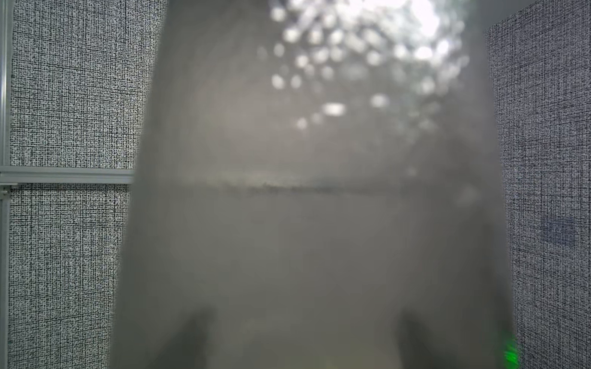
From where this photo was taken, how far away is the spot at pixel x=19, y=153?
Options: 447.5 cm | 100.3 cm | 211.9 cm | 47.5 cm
47.5 cm
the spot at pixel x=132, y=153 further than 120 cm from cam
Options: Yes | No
No
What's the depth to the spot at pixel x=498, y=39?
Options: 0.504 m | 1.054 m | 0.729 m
0.729 m
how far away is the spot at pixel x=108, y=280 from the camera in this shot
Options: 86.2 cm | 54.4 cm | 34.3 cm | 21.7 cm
54.4 cm
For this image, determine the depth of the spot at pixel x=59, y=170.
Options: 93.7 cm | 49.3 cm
49.3 cm
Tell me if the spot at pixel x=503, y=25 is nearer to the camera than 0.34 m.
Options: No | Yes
No
